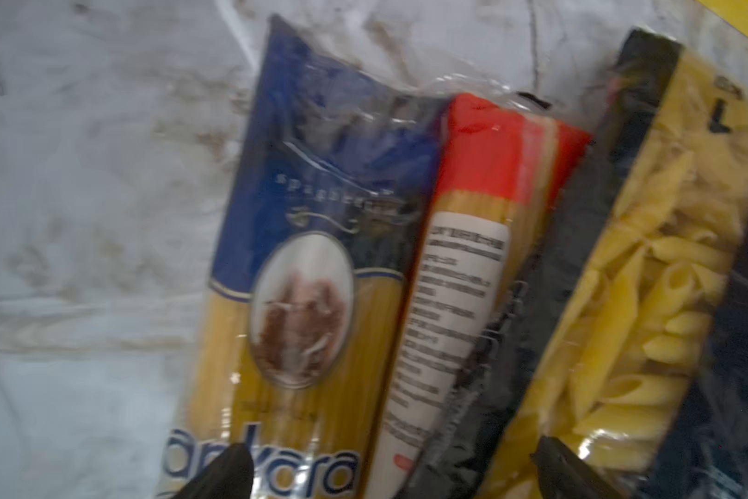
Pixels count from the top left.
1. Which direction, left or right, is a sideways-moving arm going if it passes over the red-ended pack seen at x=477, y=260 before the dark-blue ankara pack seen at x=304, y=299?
left
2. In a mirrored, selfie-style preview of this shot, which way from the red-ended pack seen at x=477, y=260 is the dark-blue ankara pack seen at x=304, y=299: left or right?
right
